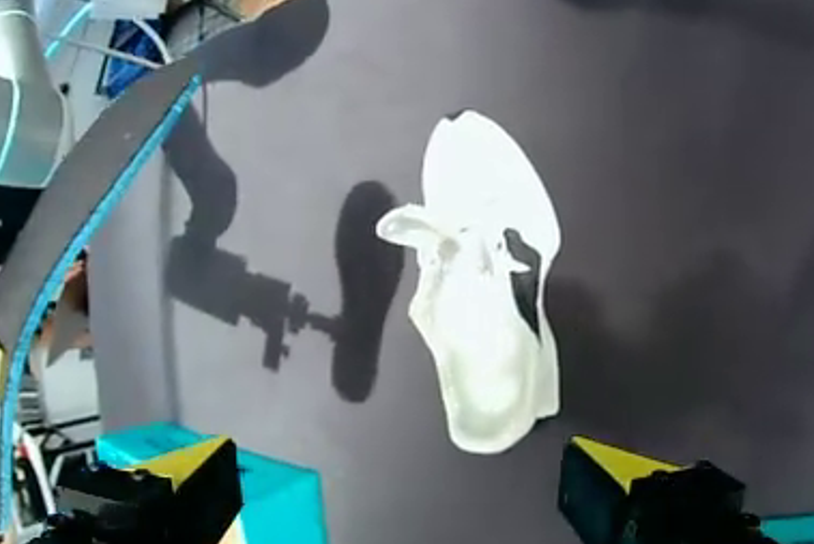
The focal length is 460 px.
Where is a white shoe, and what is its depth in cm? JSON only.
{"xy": [477, 299], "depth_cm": 32.2}
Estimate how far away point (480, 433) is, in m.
0.314
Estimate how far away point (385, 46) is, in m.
0.477
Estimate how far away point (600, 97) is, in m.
0.372
